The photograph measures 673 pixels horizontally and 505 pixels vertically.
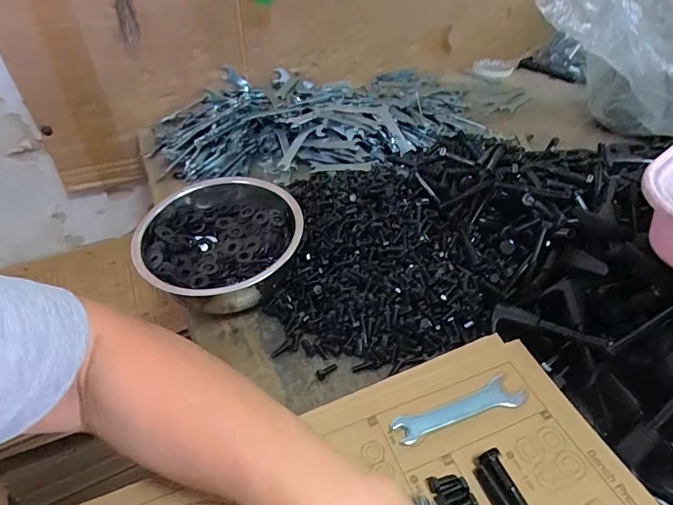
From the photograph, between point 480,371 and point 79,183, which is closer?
point 480,371

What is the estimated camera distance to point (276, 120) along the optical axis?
2.458ft

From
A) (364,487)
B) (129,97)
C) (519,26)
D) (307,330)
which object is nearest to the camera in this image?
(364,487)

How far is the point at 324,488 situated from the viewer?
0.698ft

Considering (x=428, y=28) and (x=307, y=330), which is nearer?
(x=307, y=330)

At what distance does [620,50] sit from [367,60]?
0.55 m

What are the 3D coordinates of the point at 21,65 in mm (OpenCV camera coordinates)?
(-470, -279, 658)

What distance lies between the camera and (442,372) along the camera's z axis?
1.230 feet

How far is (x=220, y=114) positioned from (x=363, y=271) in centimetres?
40.6

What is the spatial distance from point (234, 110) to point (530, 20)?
0.82 meters

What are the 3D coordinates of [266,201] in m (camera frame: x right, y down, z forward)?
(-0.082, -0.060, 0.516)

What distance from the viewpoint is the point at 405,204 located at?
0.51 metres

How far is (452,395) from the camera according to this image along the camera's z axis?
36.1 cm

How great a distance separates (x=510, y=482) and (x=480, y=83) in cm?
89.7

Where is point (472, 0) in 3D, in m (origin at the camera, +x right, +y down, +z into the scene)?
(0.348, -0.642, 1.124)

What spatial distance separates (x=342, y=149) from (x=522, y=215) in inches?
13.13

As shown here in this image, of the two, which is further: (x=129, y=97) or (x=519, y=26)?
(x=519, y=26)

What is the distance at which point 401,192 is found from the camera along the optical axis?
0.52 m

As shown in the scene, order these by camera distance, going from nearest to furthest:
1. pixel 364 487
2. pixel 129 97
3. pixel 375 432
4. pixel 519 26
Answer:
pixel 364 487
pixel 375 432
pixel 129 97
pixel 519 26

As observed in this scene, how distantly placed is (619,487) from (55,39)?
894 millimetres

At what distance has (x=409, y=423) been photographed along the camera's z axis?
1.088 ft

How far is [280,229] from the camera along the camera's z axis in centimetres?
48.6

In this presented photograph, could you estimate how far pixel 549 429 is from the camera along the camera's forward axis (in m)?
0.34
